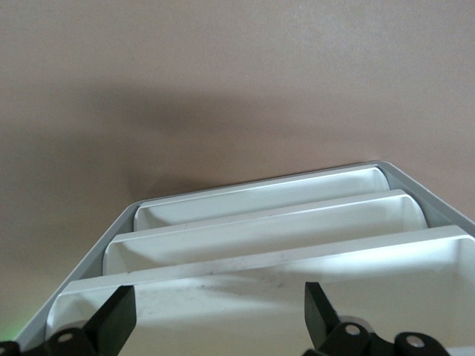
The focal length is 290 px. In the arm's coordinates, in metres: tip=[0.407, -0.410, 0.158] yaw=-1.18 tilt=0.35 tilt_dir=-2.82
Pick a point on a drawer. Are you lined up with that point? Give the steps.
Drawer: pixel (259, 297)
Spot straight below the gripper: (222, 283)
Offset right in the picture ≈ 0.022 m
Offset up in the picture ≈ -0.010 m
Picture right, in the arm's axes = (cos(yaw), sin(yaw)) = (cos(-1.18), sin(-1.18)) = (0.381, -0.925)
Picture up, in the arm's axes = (-sin(yaw), cos(yaw)) = (0.925, 0.381)
Move = offset right * picture right + offset up * picture up = 0.022 * (0.381, -0.925) + (-0.010) * (0.925, 0.381) = (-0.001, -0.024) m
New position = tip + move = (0.407, -0.410) + (-0.001, -0.024) = (0.406, -0.434) m
Distance to move = sqrt((-0.001)^2 + (-0.024)^2) = 0.024 m
Lined up (within 0.02 m)? 0.024 >= 0.02, so no
